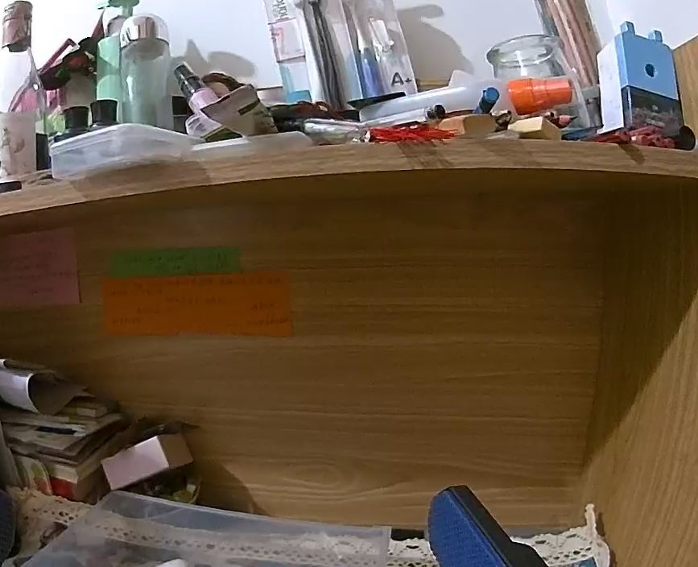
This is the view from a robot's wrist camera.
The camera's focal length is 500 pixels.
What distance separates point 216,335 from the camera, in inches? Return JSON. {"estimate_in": 19.0}
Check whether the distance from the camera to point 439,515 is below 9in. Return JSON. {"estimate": true}
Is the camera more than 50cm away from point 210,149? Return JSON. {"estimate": false}
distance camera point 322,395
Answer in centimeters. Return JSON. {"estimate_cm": 48.4}
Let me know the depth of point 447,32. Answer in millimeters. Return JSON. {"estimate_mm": 452}
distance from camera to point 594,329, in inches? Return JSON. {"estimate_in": 17.8}
